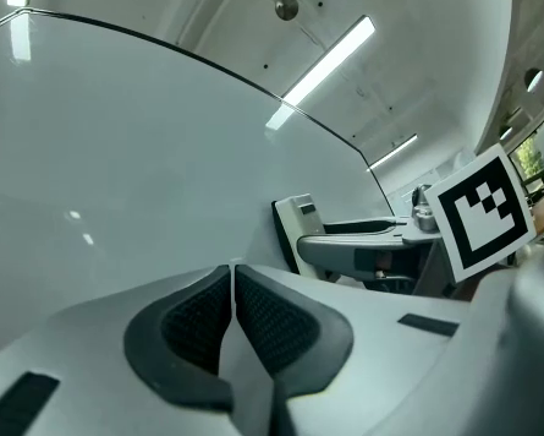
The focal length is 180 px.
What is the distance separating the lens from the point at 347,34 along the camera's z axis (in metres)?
1.15

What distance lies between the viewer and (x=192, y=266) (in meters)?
0.15

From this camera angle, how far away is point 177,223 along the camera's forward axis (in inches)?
6.02

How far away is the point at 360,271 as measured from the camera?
154 millimetres

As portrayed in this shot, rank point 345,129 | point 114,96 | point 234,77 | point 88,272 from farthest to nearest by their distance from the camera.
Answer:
point 345,129 > point 234,77 > point 114,96 > point 88,272

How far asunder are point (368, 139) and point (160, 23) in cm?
436.7

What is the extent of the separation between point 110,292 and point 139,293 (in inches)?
2.47

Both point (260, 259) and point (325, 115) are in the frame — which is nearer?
point (260, 259)

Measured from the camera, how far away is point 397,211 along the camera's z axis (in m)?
4.54

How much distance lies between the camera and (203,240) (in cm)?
16.6

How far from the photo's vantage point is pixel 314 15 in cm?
130.9

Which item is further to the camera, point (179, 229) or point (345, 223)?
point (345, 223)

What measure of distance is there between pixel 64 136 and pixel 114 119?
0.06 m

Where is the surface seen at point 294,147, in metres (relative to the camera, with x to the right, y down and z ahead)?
(0.051, -0.148, 0.382)

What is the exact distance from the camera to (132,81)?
0.522 feet

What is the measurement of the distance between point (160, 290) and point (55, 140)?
6.71 inches

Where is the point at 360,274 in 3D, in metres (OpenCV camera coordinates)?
(0.073, 0.048, 0.155)

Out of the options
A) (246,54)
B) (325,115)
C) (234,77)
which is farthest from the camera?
(325,115)

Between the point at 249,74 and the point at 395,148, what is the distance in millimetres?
3635

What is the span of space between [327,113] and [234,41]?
2.02 metres

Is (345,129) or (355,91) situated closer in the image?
(355,91)

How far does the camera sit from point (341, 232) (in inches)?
9.24

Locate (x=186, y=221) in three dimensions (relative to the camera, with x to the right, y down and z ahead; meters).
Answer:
(-0.079, 0.005, 0.160)
